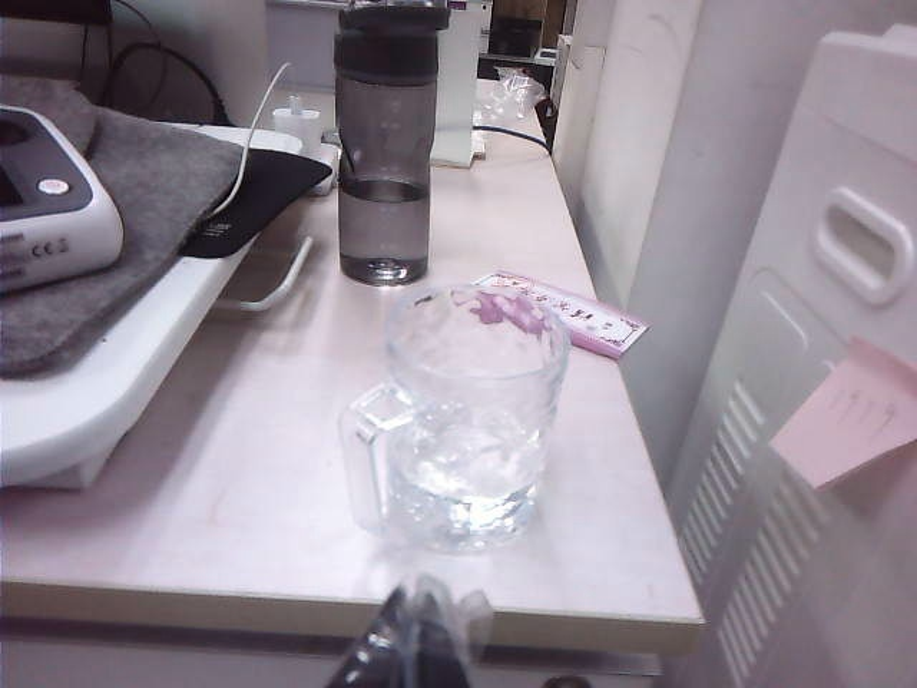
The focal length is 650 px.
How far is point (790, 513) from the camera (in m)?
0.406
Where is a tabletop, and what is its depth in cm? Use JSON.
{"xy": [258, 488], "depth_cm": 31.7}
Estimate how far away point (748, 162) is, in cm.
47.2
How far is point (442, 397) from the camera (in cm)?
24.6
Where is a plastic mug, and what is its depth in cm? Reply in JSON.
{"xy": [462, 417], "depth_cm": 25.2}
